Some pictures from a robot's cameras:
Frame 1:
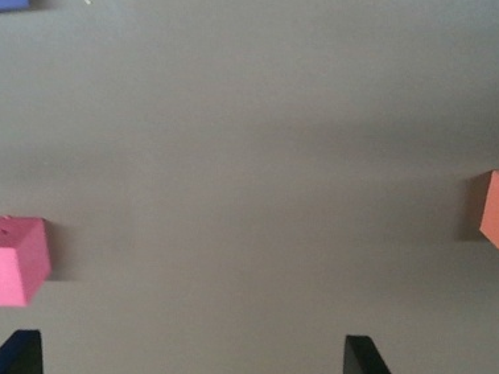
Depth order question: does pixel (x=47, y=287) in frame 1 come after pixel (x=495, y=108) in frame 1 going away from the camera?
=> Yes.
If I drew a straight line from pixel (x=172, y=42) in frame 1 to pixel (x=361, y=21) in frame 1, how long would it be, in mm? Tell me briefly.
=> Somewhere around 155mm.
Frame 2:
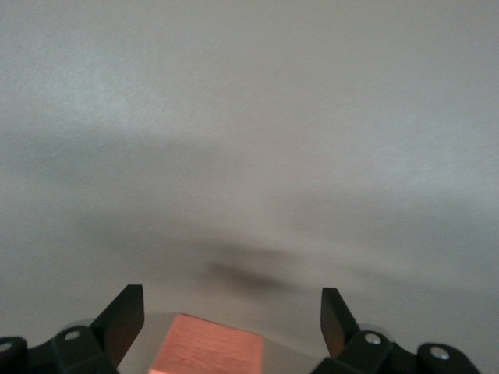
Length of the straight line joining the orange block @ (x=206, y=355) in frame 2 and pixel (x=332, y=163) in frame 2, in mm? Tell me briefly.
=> Somewhere around 145mm.
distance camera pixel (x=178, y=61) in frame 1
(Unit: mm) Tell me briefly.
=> That's 424mm.
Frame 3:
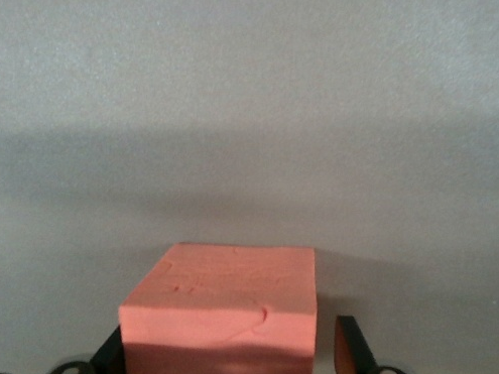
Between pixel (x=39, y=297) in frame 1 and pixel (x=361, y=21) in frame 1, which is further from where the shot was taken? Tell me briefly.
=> Pixel (x=39, y=297) in frame 1 sits farther back.
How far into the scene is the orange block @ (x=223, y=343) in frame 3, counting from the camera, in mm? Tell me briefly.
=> Depth: 124mm.
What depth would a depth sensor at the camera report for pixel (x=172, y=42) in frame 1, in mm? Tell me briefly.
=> It's roughly 418mm from the lens.
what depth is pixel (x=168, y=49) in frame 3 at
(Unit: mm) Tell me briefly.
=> It's about 157mm away.
